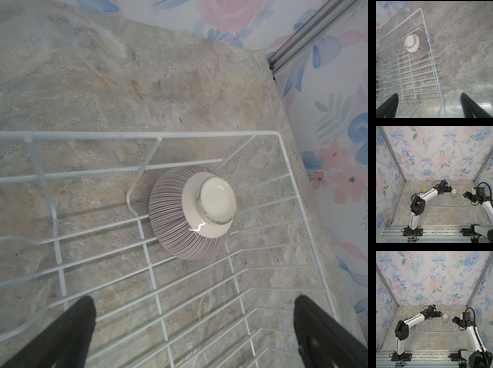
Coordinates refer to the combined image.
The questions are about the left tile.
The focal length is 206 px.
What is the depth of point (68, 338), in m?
0.073
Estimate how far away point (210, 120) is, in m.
0.359
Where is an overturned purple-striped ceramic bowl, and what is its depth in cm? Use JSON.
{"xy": [185, 223], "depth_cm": 20.5}
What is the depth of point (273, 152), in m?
0.435
